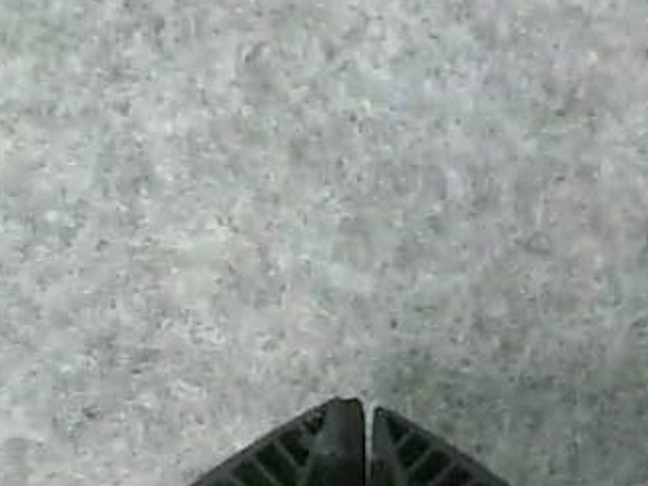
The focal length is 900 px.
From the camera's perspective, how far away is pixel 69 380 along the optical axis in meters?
0.143

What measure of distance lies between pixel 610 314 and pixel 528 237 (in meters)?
0.017

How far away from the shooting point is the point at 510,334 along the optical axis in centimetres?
13.6

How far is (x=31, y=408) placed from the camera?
0.471 feet

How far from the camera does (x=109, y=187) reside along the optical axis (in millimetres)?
147

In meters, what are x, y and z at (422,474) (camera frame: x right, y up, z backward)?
(0.013, -0.030, -0.114)

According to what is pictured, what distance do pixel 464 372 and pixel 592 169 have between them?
37 mm

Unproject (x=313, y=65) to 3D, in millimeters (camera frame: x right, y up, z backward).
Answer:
(-1, 28, -145)

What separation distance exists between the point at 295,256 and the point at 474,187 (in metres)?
0.030

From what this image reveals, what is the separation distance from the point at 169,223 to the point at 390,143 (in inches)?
1.44

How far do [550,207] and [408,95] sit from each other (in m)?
0.029

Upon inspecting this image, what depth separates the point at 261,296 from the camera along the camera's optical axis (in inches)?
5.57

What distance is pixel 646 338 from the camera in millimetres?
133

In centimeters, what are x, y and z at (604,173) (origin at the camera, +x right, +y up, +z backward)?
(4.4, 1.1, -13.7)

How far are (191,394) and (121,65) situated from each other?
0.175 feet

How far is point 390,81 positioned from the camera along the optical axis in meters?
0.143

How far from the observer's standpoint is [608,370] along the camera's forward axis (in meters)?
0.133

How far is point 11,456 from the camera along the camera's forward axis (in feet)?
0.470
